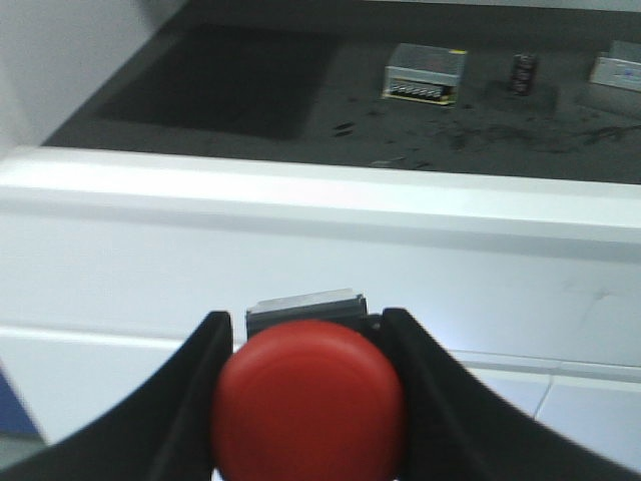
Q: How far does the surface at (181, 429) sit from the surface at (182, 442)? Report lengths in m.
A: 0.002 m
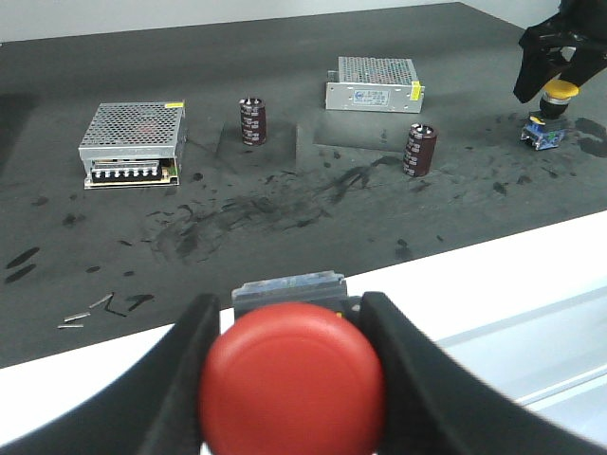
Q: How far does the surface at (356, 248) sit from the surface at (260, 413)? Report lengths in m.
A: 0.346 m
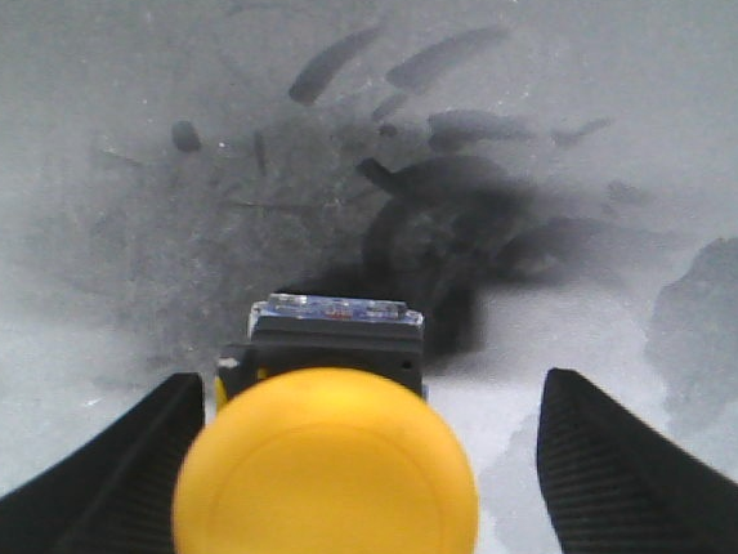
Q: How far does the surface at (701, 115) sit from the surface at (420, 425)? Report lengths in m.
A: 0.118 m
